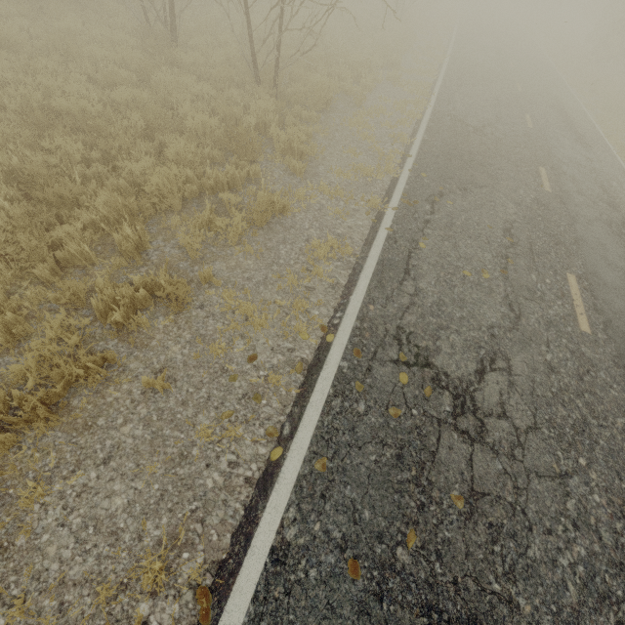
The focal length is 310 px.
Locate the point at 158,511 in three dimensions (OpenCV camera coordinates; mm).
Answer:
(-1392, 1799, 2828)

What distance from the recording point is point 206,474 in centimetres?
308

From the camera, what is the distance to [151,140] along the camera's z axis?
21.3 ft

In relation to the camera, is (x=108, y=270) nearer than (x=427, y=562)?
No

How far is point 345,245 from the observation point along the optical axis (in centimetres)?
540

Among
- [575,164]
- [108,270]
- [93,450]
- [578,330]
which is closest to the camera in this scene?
[93,450]

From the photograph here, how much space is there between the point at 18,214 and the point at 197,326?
2.76 meters

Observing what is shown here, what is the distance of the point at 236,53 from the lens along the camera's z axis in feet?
31.1

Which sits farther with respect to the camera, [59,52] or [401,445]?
[59,52]

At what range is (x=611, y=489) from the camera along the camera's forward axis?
139 inches

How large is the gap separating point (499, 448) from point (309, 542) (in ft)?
7.76

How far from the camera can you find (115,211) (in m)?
4.73

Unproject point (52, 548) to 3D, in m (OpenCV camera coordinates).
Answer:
(-2.12, 1.92, 2.55)

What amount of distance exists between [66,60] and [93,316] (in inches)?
300

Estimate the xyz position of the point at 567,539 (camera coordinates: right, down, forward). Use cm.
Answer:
(255, 227, 312)

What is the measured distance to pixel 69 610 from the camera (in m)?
2.35

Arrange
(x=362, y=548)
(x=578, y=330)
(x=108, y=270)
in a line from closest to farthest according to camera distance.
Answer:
(x=362, y=548) → (x=108, y=270) → (x=578, y=330)

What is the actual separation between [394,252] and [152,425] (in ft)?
14.5

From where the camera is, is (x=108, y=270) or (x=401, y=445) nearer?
(x=401, y=445)

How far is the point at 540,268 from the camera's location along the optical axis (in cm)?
595

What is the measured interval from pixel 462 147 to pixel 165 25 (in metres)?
9.52

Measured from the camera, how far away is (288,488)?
118 inches
